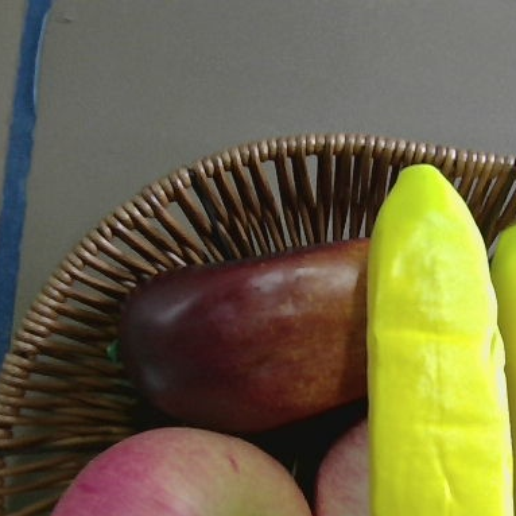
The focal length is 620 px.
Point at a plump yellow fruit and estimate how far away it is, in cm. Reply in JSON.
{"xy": [439, 423], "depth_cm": 14.2}
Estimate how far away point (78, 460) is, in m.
0.222
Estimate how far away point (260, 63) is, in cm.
24.9
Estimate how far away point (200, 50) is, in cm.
24.7
